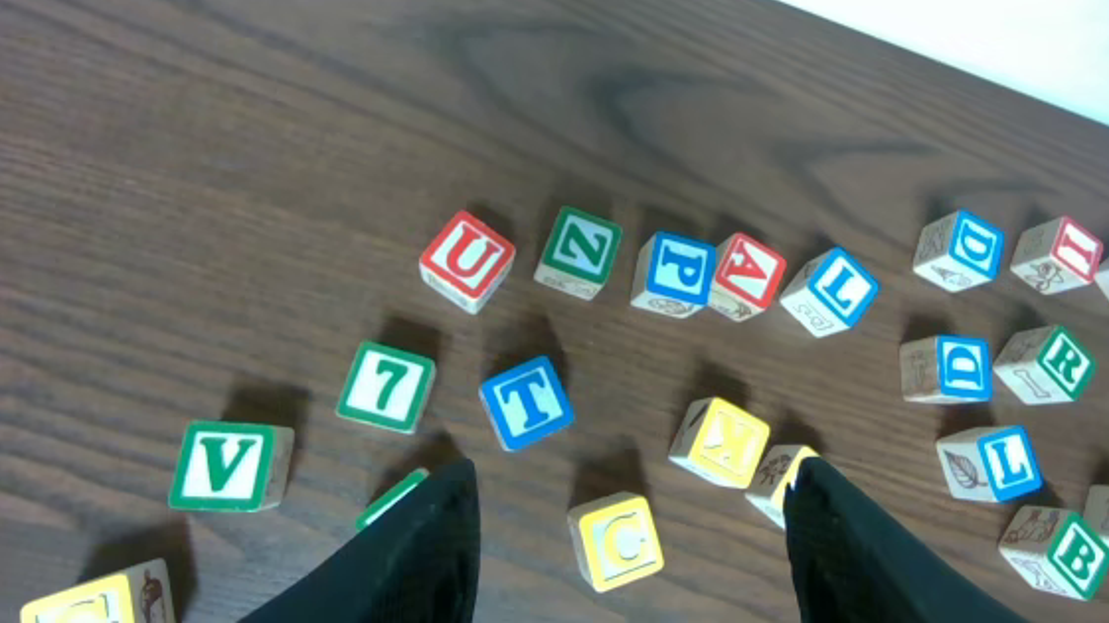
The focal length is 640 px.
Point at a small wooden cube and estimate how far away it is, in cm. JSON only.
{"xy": [609, 523], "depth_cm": 25.8}
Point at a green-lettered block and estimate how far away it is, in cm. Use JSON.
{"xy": [394, 374], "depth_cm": 25.3}
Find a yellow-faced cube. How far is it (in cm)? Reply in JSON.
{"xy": [724, 434], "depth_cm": 27.9}
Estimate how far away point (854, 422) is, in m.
0.330
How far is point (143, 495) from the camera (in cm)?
24.7
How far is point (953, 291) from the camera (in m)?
0.367
